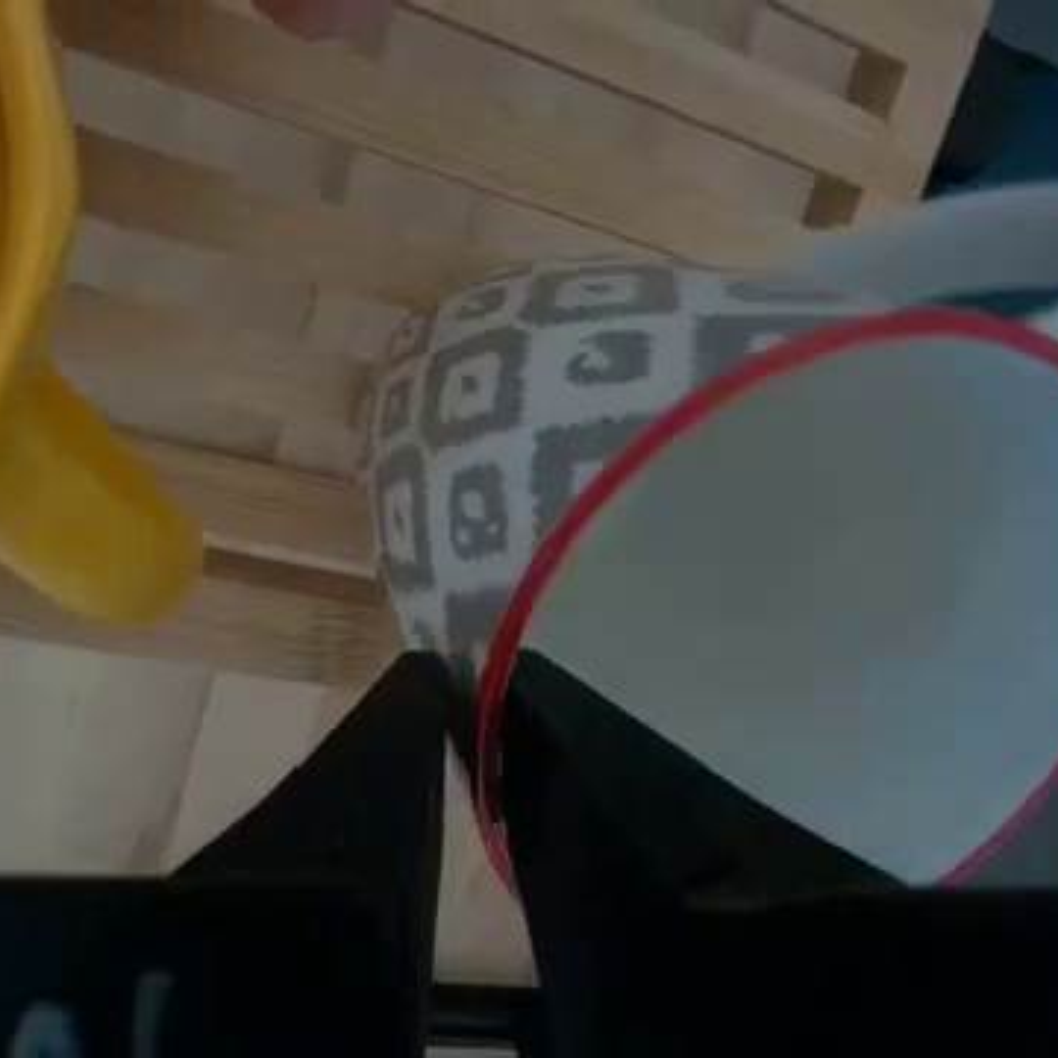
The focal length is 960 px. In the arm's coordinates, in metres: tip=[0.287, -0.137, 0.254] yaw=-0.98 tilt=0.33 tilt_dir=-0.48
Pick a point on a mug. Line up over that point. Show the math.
Mug: pixel (759, 489)
Where the gripper would land: (311, 540)
Error right in the image ≈ 0.041 m
Error up in the image ≈ 0.022 m
Image right, in the arm's axes = (cos(yaw), sin(yaw)) = (cos(-0.98), sin(-0.98)) = (0.557, -0.830)
Image up, in the arm's axes = (-sin(yaw), cos(yaw)) = (0.830, 0.557)
Move = error right * image right + error up * image up = 0.041 * (0.557, -0.830) + 0.022 * (0.830, 0.557) = (0.041, -0.022) m
Goal = tip + move = (0.287, -0.137) + (0.041, -0.022) = (0.328, -0.159) m
Length of the move = sqrt(0.041^2 + (-0.022)^2) = 0.047 m
Lined up before the move (within 0.02 m)? 0.047 >= 0.02, so no
